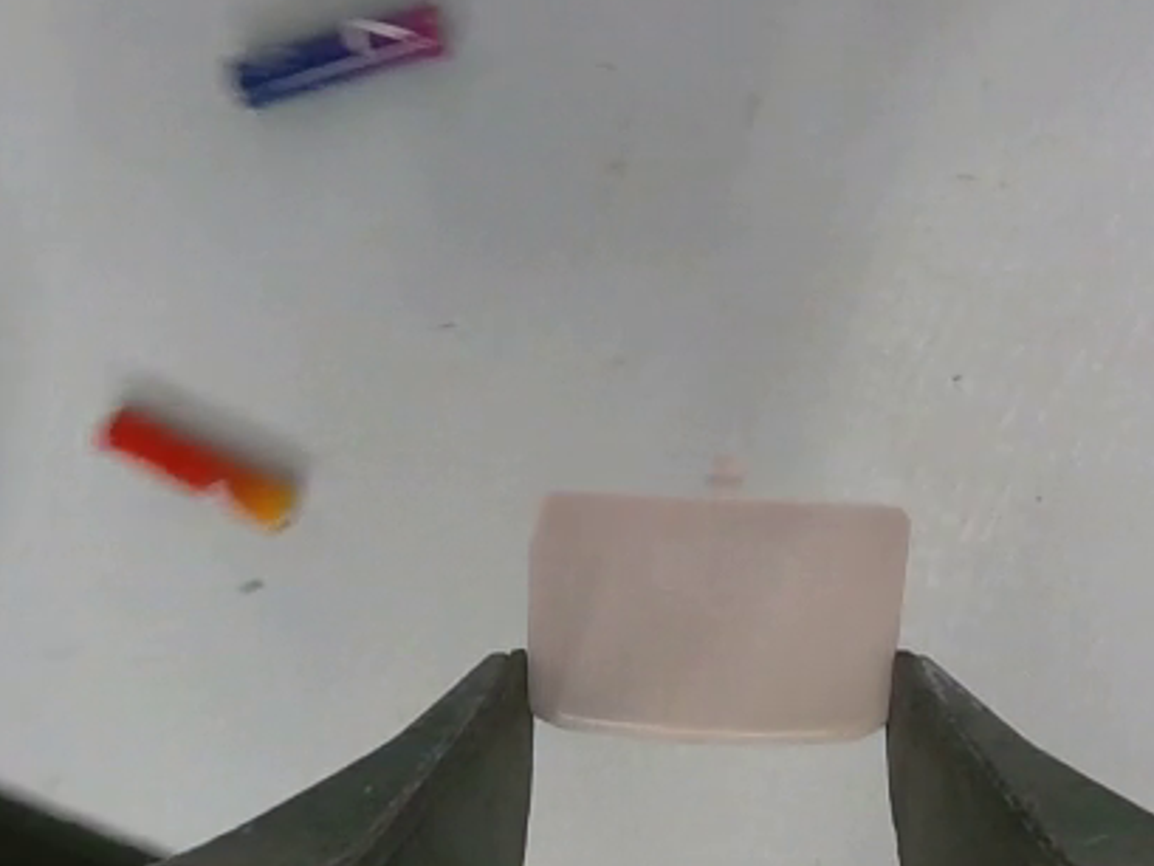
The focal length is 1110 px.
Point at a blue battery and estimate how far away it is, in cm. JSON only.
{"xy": [365, 46], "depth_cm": 21.6}
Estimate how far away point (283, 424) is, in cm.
24.8
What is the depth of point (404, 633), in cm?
26.2
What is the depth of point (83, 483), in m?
0.25
